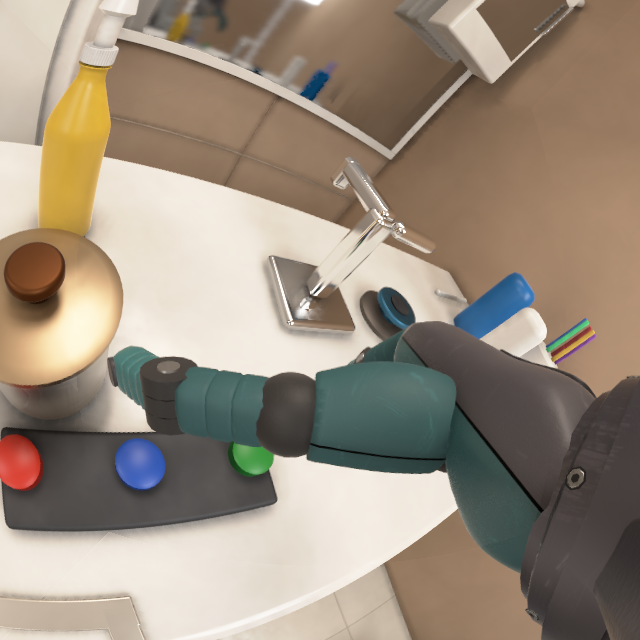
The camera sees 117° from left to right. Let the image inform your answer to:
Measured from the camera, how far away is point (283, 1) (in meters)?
0.58

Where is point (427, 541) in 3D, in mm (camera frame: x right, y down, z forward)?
(419, 864, 959)

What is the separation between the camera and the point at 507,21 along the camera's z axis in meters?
0.56

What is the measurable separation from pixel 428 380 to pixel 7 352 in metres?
0.21

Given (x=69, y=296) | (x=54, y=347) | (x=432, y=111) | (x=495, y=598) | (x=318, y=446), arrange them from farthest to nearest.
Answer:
1. (x=432, y=111)
2. (x=495, y=598)
3. (x=69, y=296)
4. (x=54, y=347)
5. (x=318, y=446)

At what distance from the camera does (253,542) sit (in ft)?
0.75

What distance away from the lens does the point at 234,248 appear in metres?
0.45

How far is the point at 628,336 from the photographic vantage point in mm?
559

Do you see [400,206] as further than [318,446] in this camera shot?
Yes

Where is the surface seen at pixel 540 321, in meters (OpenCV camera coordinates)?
(0.441, 0.003, 0.519)

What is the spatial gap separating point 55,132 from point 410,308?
59.0 cm

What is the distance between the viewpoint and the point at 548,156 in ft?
2.44

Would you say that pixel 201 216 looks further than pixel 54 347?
Yes

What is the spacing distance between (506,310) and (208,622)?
813mm

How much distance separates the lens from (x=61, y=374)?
0.452 ft

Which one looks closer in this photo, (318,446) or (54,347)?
(318,446)

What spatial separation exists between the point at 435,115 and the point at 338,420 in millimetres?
1472

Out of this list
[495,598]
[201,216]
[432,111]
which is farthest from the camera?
[432,111]

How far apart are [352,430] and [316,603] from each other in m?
1.29

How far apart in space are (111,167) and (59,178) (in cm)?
21.7

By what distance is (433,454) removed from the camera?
0.223 feet

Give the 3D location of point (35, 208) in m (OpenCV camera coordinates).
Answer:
(-0.359, -0.141, 0.261)

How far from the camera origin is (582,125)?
0.63 m
